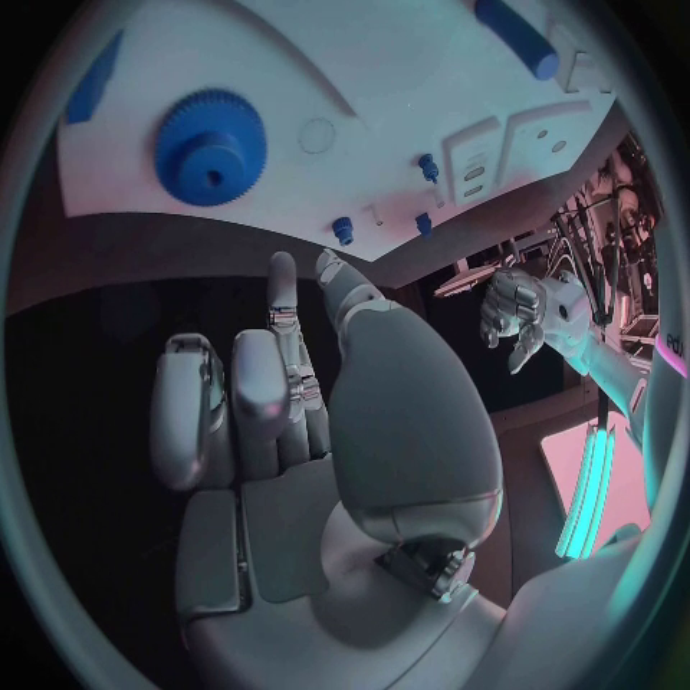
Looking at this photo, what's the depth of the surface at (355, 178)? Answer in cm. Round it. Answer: Looks like 14 centimeters.
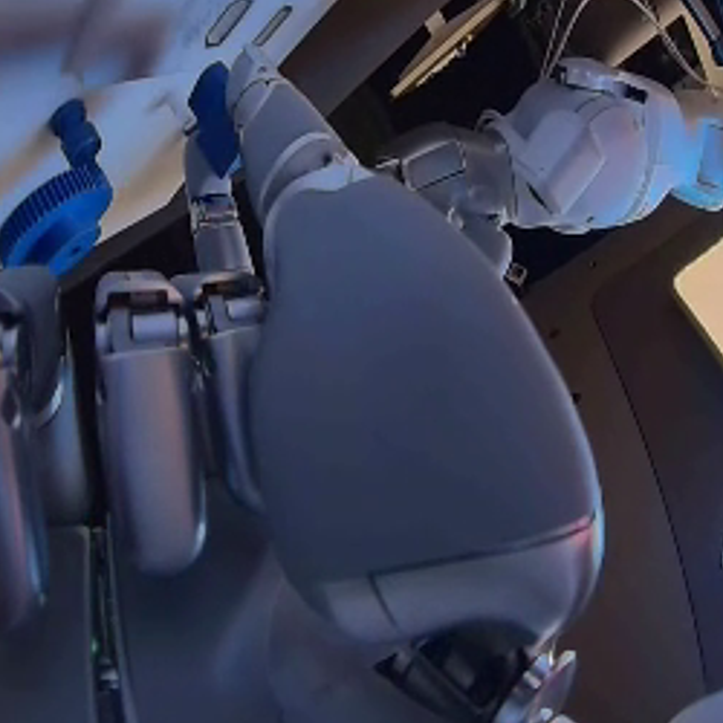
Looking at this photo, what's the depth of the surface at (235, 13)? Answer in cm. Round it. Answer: Looks like 11 centimeters.
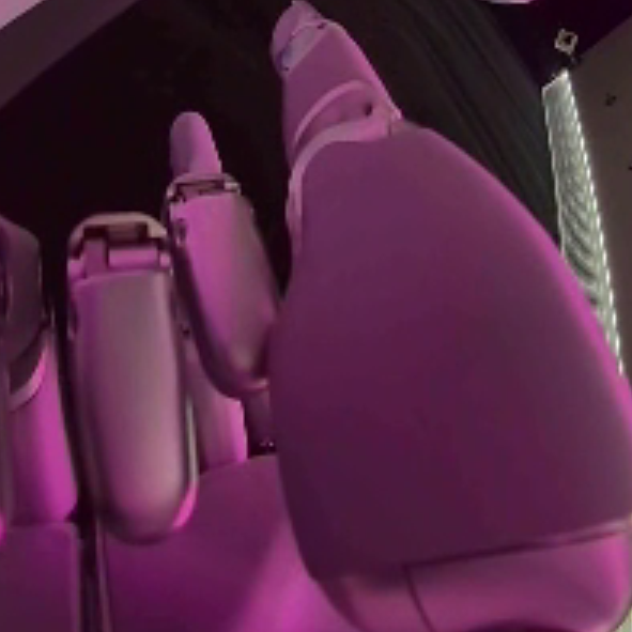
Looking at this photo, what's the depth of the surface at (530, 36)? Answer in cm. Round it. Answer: Looks like 229 centimeters.
